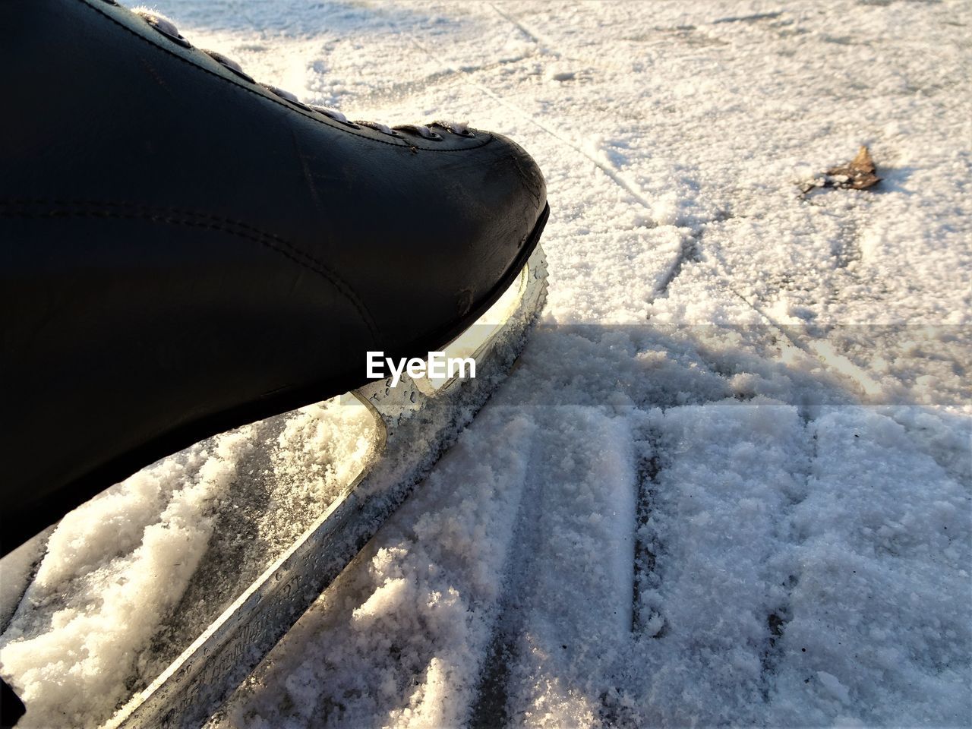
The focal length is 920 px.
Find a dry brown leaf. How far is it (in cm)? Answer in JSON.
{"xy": [846, 175], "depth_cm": 65.2}
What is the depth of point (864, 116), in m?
0.72
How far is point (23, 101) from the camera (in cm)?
30.5
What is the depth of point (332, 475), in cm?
45.5
